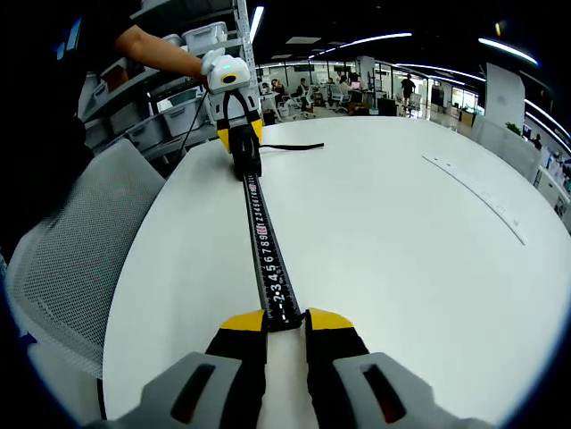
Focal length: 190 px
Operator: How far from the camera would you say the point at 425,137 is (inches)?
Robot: 17.5
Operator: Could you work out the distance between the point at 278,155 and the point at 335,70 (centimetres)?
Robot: 644.6
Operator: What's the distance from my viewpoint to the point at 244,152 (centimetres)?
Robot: 28.0
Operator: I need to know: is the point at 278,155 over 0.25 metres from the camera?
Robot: Yes.
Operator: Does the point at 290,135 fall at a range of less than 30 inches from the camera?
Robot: Yes.
